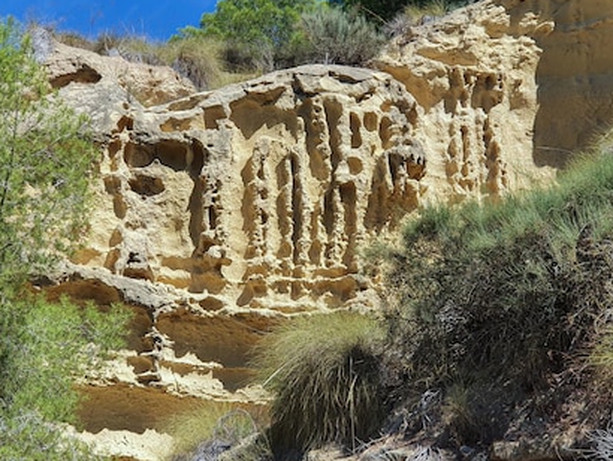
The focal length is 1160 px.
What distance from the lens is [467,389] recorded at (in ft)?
26.9

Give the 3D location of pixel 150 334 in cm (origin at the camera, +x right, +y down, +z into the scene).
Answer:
(-158, 105, 1164)

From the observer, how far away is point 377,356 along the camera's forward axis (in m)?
9.03

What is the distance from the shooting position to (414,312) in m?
9.14

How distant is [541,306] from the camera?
8.26 metres

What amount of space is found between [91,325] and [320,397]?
2.20 metres

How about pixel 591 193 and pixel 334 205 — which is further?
pixel 334 205

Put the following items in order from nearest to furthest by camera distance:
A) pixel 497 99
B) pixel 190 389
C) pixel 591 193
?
pixel 591 193, pixel 190 389, pixel 497 99

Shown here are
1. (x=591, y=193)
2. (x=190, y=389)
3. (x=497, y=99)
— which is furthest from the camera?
(x=497, y=99)

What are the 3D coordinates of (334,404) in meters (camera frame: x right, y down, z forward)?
(0.21, 1.33, 8.84)

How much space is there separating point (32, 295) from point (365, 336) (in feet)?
11.8

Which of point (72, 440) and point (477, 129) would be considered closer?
point (72, 440)

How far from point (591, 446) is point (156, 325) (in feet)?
18.2

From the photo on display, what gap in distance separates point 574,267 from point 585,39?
619 cm

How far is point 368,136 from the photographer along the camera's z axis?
13.0 m

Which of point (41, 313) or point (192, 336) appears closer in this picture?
point (41, 313)

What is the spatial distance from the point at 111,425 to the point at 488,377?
4.53 meters

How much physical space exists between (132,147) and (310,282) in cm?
249

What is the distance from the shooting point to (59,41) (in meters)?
16.2

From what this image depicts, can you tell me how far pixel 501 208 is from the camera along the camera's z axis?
30.3 ft

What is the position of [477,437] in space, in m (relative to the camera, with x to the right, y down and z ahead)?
(1.17, 1.41, 7.96)

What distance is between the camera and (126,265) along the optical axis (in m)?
11.9

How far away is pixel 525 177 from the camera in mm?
13124
